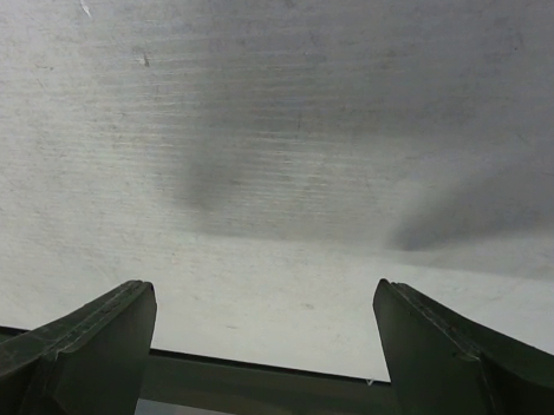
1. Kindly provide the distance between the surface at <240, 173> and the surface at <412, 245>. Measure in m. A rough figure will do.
0.06 m.
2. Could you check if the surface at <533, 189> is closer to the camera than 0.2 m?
Yes.
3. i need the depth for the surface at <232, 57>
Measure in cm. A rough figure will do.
11 cm.
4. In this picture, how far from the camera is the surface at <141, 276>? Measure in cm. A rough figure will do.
21 cm.
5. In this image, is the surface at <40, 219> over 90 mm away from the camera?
Yes.
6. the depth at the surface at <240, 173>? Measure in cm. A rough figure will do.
14 cm.
